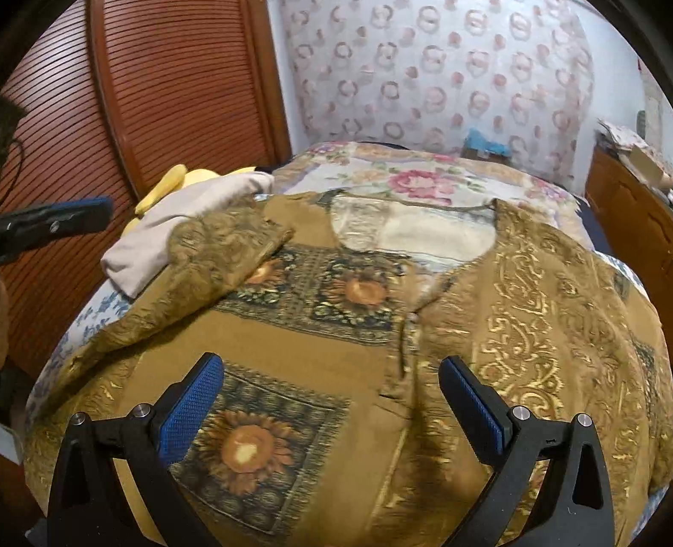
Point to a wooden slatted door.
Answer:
(167,83)

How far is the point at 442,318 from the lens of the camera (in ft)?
0.517

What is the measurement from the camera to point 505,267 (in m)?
0.191

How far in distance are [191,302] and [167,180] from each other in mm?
648

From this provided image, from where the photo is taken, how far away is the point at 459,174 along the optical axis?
0.991m

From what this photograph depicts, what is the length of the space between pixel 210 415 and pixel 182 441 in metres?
0.074

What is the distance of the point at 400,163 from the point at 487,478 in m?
1.204

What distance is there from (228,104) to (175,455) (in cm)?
114.8

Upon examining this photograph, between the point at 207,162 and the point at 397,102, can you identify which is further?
the point at 397,102

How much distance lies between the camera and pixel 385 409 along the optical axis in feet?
0.406

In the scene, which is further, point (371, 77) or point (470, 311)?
point (371, 77)

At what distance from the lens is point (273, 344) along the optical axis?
164mm

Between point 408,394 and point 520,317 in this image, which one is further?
point 520,317

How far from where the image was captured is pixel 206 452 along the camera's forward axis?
11.0cm

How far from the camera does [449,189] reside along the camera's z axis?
0.908m

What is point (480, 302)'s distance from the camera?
166mm

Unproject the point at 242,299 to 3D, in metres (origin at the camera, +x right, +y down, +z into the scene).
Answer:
(-0.074, 0.021, 0.198)

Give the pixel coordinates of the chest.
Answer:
[227,249]

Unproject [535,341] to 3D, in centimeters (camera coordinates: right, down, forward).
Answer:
(13.1, 4.4, 13.1)
